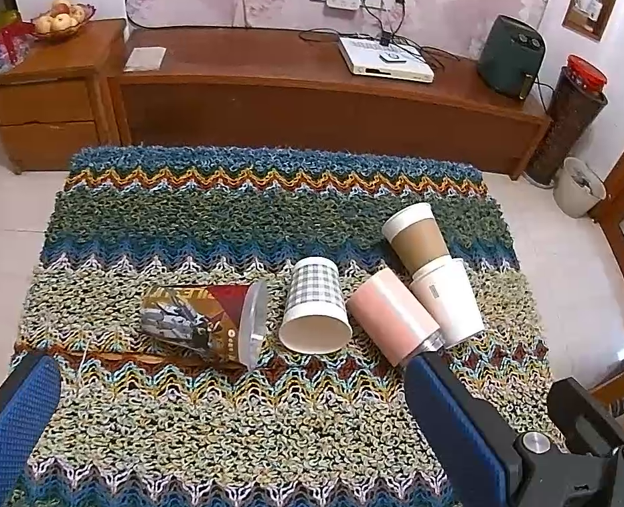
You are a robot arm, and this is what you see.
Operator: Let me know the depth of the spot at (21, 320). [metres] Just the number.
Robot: 0.38
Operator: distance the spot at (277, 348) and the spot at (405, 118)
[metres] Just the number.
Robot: 1.21
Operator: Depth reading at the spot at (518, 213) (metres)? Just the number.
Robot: 1.61
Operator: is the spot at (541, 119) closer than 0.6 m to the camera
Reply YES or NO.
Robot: NO.
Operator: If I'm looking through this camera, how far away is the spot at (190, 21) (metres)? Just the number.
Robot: 1.39
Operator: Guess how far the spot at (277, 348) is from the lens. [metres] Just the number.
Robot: 0.42
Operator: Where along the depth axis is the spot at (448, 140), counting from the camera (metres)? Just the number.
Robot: 1.52
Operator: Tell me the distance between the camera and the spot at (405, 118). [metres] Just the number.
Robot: 1.41
